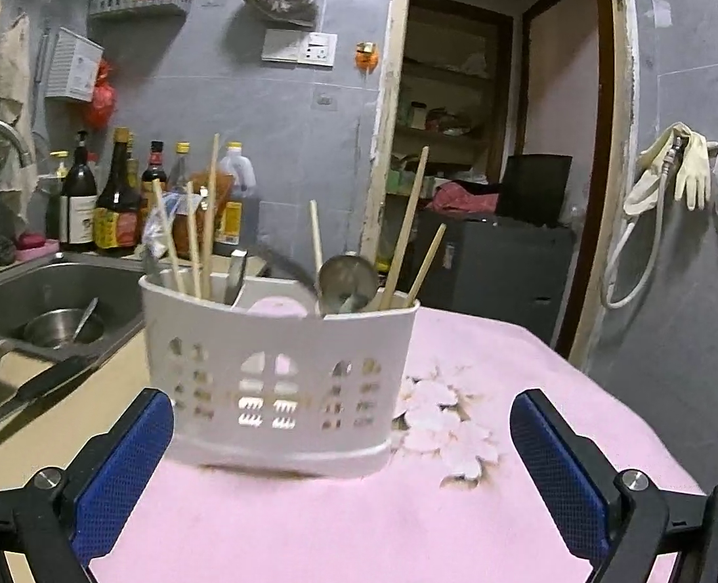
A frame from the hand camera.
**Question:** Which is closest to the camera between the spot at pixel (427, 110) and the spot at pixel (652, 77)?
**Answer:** The spot at pixel (652, 77).

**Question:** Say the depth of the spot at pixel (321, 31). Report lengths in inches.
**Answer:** About 31.4 inches.

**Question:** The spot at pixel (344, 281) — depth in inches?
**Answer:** About 11.0 inches.

